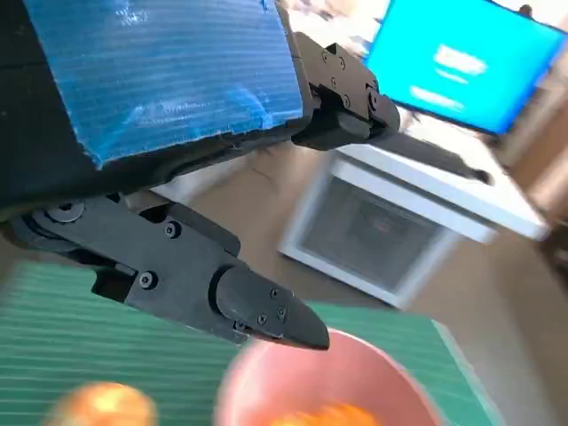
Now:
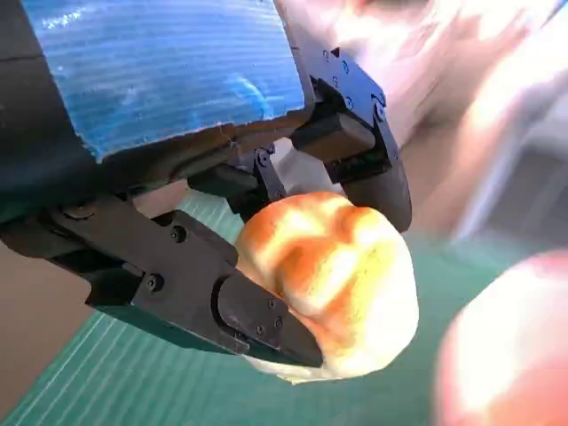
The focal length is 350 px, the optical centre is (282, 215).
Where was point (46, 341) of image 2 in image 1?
out of view
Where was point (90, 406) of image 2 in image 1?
out of view
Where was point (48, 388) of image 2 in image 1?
out of view
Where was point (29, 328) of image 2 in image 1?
out of view
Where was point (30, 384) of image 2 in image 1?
out of view
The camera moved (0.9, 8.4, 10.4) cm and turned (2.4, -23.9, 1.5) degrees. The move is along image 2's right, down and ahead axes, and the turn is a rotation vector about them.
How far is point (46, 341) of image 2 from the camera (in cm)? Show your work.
In image 1: out of view, so can't triangulate
Depth by eye ≈ 23.1 cm
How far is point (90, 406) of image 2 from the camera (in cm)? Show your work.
In image 1: out of view, so can't triangulate
Depth by eye ≈ 20.1 cm
